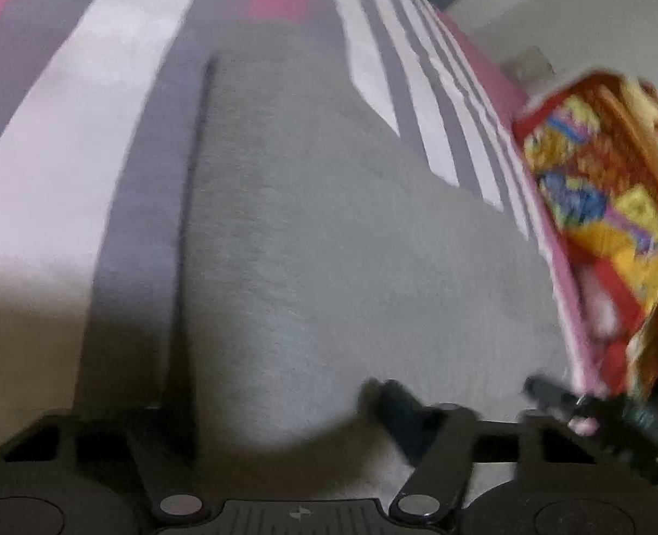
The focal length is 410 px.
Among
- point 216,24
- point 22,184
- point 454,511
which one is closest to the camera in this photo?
point 454,511

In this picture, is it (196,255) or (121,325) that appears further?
(196,255)

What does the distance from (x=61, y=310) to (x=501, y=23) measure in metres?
2.288

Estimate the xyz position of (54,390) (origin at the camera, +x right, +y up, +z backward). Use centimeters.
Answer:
(-8.1, -3.5, -9.4)

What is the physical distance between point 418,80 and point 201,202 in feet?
1.345

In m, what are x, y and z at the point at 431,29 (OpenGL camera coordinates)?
(0.225, 0.512, -0.732)

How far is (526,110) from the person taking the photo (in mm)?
887

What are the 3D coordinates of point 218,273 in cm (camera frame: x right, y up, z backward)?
(-3.9, -0.2, -14.0)

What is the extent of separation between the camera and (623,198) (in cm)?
67.1

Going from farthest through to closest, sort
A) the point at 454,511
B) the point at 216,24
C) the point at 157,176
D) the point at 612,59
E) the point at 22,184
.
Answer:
the point at 612,59, the point at 216,24, the point at 157,176, the point at 22,184, the point at 454,511

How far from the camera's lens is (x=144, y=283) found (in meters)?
0.128

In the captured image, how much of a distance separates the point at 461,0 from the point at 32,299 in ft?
7.215

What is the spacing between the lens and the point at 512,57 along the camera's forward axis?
4.945ft

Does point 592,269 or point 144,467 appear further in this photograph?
point 592,269

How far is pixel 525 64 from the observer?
1433 millimetres

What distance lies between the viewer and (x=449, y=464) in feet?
0.233

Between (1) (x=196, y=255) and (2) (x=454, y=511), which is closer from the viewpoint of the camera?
(2) (x=454, y=511)

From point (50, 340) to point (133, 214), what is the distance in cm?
5.6

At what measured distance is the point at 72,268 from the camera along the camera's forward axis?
0.111m

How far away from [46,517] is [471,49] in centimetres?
131.5

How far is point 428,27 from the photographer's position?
2.354 feet

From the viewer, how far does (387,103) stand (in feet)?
1.138

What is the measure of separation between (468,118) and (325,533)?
0.596 m
